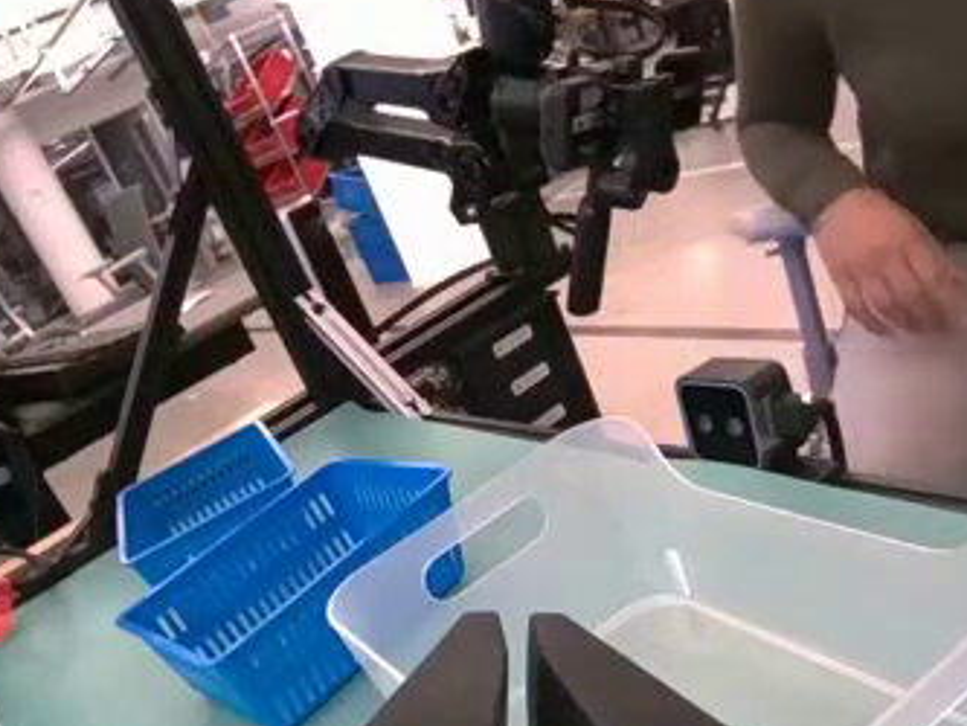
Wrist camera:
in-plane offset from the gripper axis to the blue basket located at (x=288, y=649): left 7.4 cm, down 15.5 cm
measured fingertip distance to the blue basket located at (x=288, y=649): 32.4 cm
